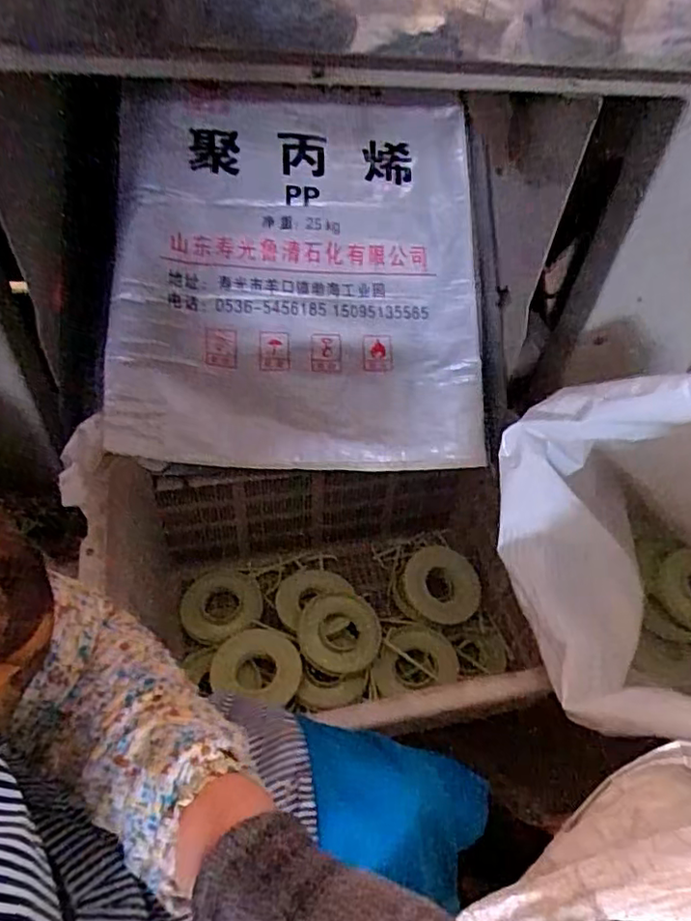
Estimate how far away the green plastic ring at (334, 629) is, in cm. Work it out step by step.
Edges: (296, 635), (382, 635)
Real size ≈ 13.0 cm
Size in the image = 382 - 296 = 86 px
Focal length ≈ 610 px
Distance from the camera = focal length · real size / size in the image = 610 · 13.0 / 86 = 92.2 cm
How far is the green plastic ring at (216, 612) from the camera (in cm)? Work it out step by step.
Edges: (179, 609), (263, 608)
Real size ≈ 13.4 cm
Size in the image = √((263 - 179)² + (609 - 608)²) = 84 px
Distance from the camera = focal length · real size / size in the image = 610 · 13.4 / 84 = 97.3 cm
